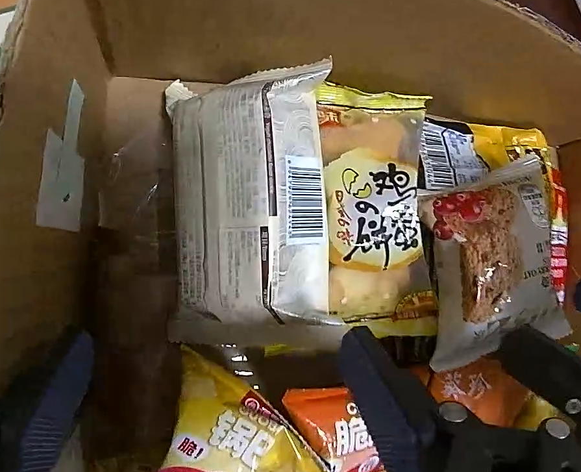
The oat bar pack seen at 489,263 sits 15.8 cm from the camera.
Seen from the camera, of the yellow chip bag seen at 232,458 and the point at 304,368 the further one is the point at 304,368.
The point at 323,365 sits 18.8 cm from the camera.
The image puts the yellow biscuit pack seen at 375,205 at a depth of 16.1 cm.
The image puts the silver pack seen at 245,205 at a depth of 14.0 cm.
